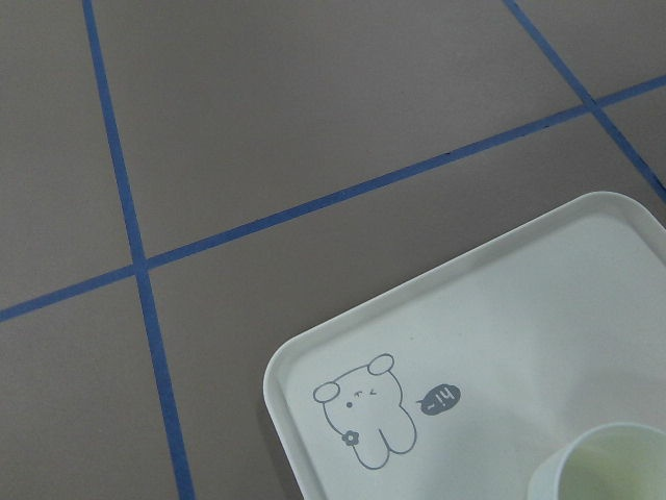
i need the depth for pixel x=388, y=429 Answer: 12.3 in
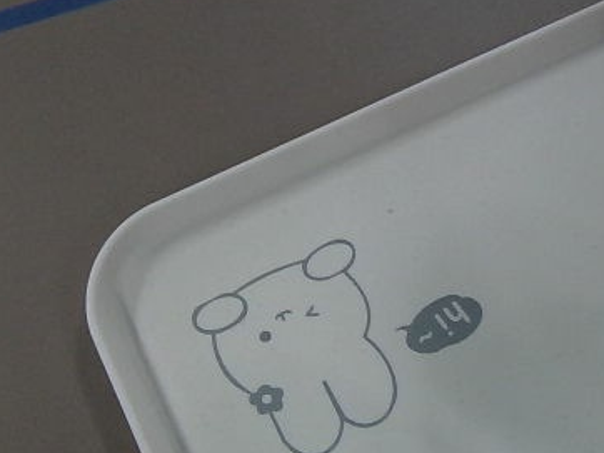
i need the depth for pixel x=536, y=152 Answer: 11.1 in
